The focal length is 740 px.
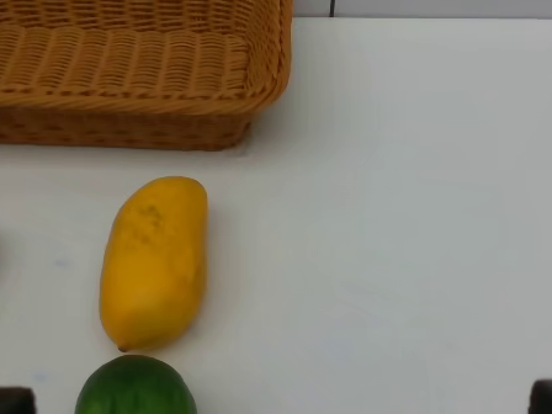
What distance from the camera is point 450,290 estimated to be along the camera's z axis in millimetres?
454

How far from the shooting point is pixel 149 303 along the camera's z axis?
39.4cm

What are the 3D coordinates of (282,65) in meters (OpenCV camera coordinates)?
(0.004, -0.091, 0.482)

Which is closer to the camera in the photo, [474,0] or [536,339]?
[536,339]

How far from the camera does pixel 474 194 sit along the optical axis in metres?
0.508

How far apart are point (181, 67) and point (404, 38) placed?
185mm

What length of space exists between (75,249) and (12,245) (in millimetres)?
40

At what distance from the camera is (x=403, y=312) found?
0.443 m

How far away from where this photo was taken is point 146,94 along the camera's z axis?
0.470 m

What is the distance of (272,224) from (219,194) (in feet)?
0.148

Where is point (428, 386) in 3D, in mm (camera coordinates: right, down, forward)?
(84, 99, 410)

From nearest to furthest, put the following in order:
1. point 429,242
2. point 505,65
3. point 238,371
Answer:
point 238,371 < point 429,242 < point 505,65

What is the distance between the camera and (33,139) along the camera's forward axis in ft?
1.711

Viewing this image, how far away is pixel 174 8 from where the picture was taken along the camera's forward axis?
0.602 meters

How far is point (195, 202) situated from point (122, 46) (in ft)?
0.698

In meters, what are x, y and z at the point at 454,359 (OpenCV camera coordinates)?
(0.101, 0.086, 0.422)

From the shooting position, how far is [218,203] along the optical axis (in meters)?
0.498

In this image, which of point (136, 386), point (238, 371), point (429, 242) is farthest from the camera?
point (429, 242)

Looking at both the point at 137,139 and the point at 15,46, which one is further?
the point at 15,46

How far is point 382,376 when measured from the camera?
0.414m

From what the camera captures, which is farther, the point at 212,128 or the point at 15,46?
the point at 15,46

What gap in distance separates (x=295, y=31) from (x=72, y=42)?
0.602 feet

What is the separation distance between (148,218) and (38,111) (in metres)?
0.116
